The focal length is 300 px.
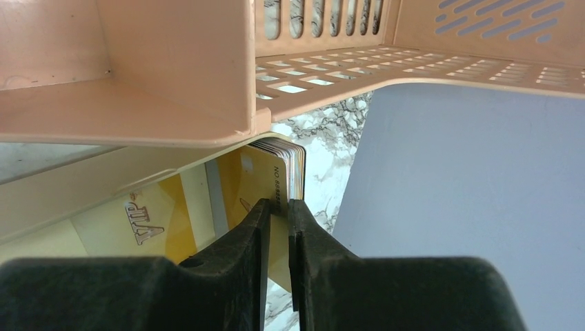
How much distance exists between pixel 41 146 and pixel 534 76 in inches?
10.13

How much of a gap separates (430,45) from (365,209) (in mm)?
233

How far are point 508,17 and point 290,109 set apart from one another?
0.24m

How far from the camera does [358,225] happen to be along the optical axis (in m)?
0.44

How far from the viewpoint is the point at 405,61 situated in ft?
0.70

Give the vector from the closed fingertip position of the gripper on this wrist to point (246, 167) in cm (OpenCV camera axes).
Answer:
(-1.7, -1.8, 0.2)

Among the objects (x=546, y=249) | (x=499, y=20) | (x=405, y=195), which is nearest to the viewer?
(x=499, y=20)

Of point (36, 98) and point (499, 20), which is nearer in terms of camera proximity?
point (36, 98)

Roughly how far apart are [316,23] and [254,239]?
0.19m

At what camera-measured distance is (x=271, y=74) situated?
143 millimetres

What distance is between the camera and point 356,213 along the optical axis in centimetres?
44.1

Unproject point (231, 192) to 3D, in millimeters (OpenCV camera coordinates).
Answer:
(-36, 14, 168)

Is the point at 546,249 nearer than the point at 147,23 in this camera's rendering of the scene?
No

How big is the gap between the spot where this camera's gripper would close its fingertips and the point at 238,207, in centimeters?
3.2

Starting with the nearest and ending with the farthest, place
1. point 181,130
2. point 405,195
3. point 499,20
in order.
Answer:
point 181,130 < point 499,20 < point 405,195

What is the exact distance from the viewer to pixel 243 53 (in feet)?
0.24

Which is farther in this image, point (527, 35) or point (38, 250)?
point (527, 35)

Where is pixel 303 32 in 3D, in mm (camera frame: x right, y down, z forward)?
(6, -97, 212)

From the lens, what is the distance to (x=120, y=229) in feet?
0.48

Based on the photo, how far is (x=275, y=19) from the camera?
19.1 centimetres

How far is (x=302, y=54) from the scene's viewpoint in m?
0.21

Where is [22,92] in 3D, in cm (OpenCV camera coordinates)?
(-9.6, -2.7, 10.4)

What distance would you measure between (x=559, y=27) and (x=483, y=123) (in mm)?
115

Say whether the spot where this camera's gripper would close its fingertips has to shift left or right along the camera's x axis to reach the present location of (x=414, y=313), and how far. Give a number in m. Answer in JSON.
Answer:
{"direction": "right", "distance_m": 0.019}

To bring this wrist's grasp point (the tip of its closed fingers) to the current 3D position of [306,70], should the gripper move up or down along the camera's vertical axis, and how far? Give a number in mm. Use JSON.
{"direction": "up", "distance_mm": 69}

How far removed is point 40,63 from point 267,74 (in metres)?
0.09

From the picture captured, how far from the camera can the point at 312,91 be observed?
11.4cm
